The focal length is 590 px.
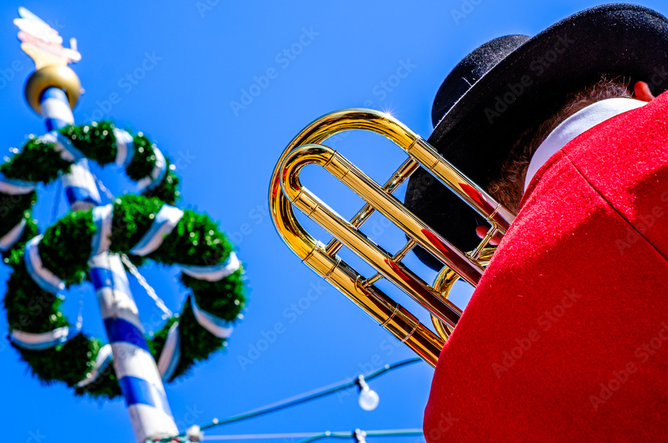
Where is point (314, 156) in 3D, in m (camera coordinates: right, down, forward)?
(-0.05, -0.17, 1.57)

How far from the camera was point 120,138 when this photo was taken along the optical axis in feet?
14.4

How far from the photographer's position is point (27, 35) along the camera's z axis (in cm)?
502

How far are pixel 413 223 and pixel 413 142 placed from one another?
0.70 ft

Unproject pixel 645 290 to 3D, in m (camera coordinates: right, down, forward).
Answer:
(0.44, 0.10, 0.85)

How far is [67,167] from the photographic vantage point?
4.25 metres

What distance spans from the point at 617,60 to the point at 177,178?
4.01 metres

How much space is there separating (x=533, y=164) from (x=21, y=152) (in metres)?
3.99

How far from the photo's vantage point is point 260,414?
3654mm

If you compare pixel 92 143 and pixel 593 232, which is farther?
pixel 92 143

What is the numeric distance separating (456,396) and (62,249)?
10.4ft

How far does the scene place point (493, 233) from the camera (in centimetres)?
161

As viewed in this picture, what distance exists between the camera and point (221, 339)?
12.9 feet

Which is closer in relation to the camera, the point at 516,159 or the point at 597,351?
the point at 597,351

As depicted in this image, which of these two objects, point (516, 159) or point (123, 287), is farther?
point (123, 287)

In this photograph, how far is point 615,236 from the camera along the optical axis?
88 cm

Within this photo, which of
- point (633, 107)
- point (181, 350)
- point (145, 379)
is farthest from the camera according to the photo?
point (181, 350)

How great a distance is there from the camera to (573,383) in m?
0.88

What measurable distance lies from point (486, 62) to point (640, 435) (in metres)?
1.17

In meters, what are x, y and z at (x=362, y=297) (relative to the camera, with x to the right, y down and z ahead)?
(0.08, 0.21, 1.65)

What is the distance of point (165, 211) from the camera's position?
375 cm

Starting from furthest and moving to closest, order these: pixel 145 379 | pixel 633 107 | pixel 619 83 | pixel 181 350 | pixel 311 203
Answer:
pixel 181 350, pixel 145 379, pixel 311 203, pixel 619 83, pixel 633 107

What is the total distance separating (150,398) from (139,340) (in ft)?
1.36
